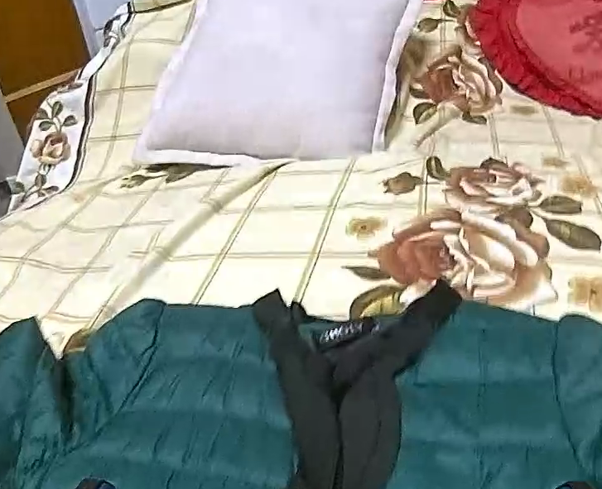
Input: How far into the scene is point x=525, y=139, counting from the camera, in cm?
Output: ~78.0 cm.
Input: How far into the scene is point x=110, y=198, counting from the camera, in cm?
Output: ~77.0 cm.
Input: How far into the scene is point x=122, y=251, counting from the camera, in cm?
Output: ~63.0 cm.
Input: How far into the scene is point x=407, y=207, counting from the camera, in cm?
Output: ~58.7 cm.
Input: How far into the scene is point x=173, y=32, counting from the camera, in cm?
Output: ~90.9 cm.
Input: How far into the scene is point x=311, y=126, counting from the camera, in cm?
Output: ~75.2 cm.
